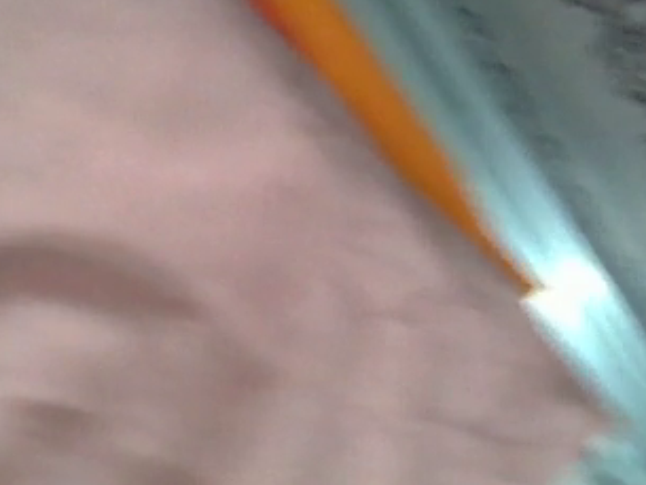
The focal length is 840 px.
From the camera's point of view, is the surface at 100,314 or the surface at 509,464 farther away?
The surface at 509,464

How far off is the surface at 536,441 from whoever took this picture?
30.6 cm

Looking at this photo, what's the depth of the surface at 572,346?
32.9 cm

